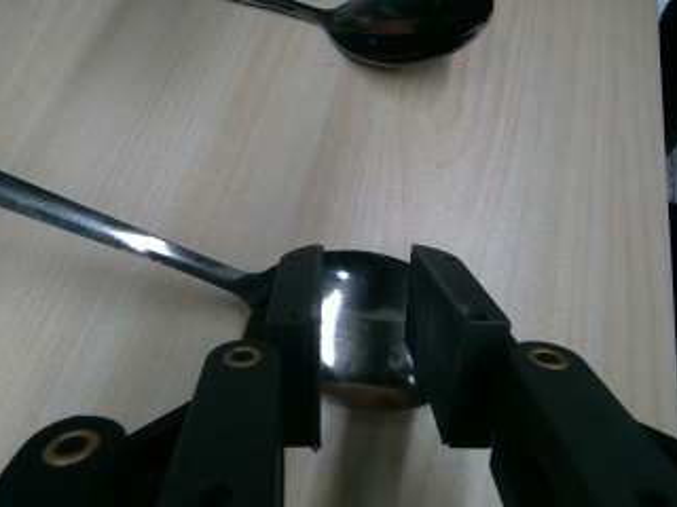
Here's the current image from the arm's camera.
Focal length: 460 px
If you stretched a string from the spot at [159, 176] straight to the spoon bowl @ [362, 339], how long would it be? Use millimetres. No need to be exact. Answer in a sentence. The spoon bowl @ [362, 339] lies at a distance from the spot at [159, 176] of about 74 mm.
What's the depth of the spoon bowl @ [362, 339] in this frame? Use millimetres. No need to be exact. Answer in a sentence. The camera's distance to the spoon bowl @ [362, 339] comes out to 94 mm.
Which one is deeper in the image, the spot at [155, 104] or the spot at [553, 370]? Answer in a sentence. Comparing the spot at [553, 370] with the spot at [155, 104], the object at greater depth is the spot at [155, 104].
